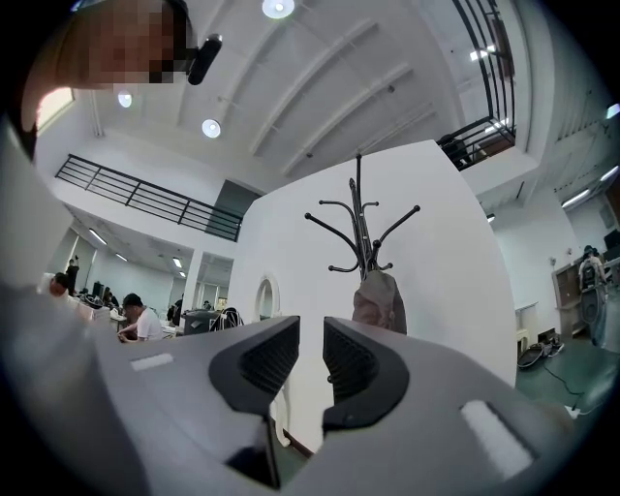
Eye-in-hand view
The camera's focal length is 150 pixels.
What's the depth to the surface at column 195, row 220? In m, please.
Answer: 3.35 m
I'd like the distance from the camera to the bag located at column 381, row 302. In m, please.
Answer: 0.27 m
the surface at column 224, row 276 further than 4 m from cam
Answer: Yes
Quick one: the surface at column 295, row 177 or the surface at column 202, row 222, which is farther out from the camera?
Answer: The surface at column 295, row 177
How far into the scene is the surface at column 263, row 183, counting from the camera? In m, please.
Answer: 5.47 m
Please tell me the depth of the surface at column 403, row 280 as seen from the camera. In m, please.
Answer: 0.57 m
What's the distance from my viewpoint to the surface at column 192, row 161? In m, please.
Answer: 3.74 m
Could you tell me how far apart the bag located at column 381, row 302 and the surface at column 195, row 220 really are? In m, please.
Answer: 4.61 m
